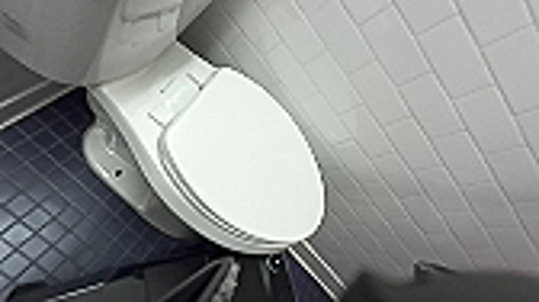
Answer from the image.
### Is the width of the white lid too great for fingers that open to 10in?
Yes

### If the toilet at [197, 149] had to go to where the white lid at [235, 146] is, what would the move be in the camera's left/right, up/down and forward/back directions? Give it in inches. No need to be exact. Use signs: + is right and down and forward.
(3, 0, 3)

